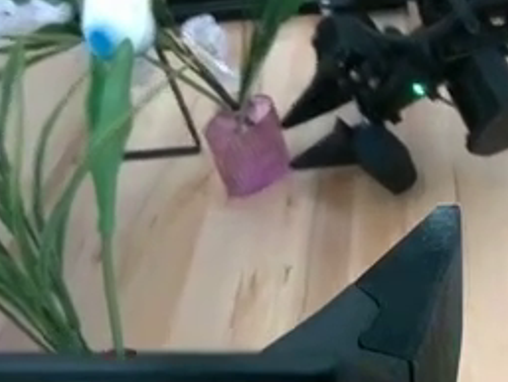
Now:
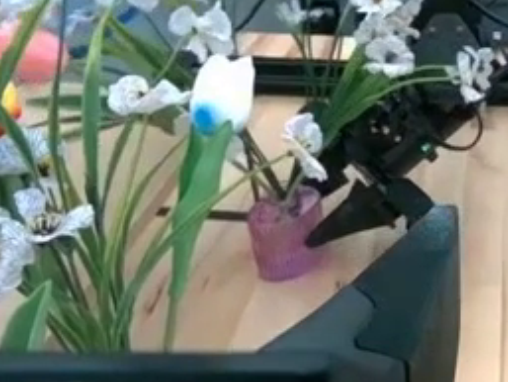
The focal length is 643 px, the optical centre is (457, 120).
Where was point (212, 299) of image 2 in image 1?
[162, 237]
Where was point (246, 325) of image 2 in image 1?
[201, 256]
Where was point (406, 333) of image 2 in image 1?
on the gripper
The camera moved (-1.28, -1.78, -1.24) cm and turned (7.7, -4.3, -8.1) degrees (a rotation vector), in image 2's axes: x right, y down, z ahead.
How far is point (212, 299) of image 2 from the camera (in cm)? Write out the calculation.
Same point in image 1: (162, 237)
Lens distortion: small
Corrected for the turn = (162, 237) rotated by (-7.7, 4.3, 8.1) degrees = (191, 283)
Shift in x = 191 − 212 = -21 px
Pixels from centre = 191 − 457 = -266 px
Depth = (focal length × move right − pixels from centre × move ahead) / shift = (643 × (-1.28) − (-266) × (-1.24)) / (-21) = (-823.04 − 329.84) / (-21) = -1152.88 / (-21) = 54.9 cm
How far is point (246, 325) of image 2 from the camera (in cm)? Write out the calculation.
Same point in image 1: (201, 256)
Lens distortion: small
Corrected for the turn = (201, 256) rotated by (-7.7, 4.3, 8.1) degrees = (225, 309)
Shift in x = 225 − 246 = -21 px
Pixels from centre = 225 − 457 = -232 px
Depth = (focal length × move right − pixels from centre × move ahead) / shift = (643 × (-1.28) − (-232) × (-1.24)) / (-21) = (-823.04 − 287.68) / (-21) = -1110.72 / (-21) = 52.9 cm
